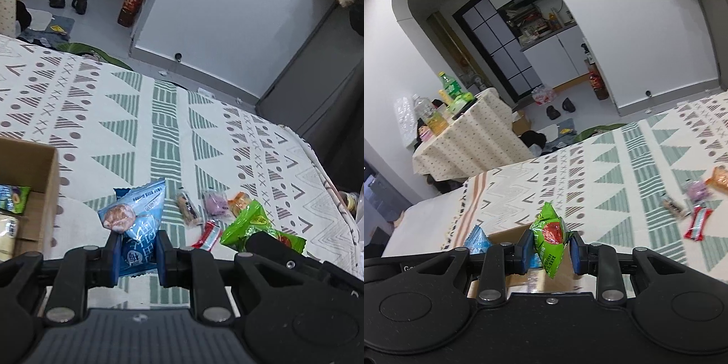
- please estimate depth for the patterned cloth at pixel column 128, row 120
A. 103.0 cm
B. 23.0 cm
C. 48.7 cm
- C
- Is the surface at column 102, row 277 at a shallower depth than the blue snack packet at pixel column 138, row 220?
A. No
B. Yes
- B
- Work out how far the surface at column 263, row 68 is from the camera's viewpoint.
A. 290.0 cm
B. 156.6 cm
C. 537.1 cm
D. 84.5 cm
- B
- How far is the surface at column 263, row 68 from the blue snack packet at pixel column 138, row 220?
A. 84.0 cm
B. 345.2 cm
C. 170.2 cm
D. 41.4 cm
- C
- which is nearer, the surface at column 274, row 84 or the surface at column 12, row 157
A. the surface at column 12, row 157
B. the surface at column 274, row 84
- A
